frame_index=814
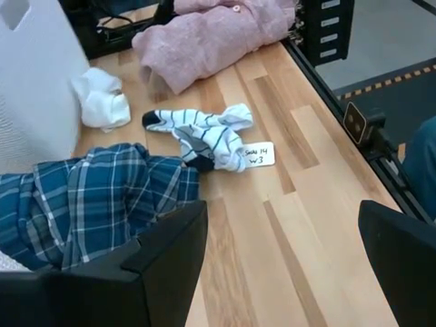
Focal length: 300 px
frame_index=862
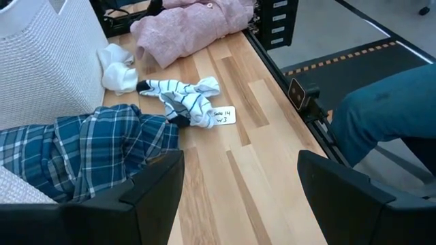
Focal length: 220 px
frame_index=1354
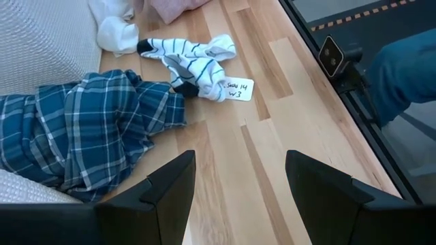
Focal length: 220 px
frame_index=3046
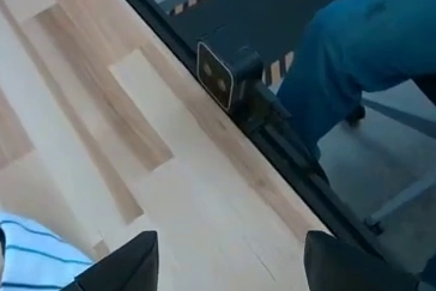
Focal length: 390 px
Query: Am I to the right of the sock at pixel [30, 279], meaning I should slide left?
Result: yes
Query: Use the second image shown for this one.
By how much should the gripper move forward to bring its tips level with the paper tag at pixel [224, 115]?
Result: Close to 11.3in.
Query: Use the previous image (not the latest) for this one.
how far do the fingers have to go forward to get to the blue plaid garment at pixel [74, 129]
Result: Looks like 4.2in.
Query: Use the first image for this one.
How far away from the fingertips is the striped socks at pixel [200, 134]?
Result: Around 10.6in to the striped socks at pixel [200, 134].
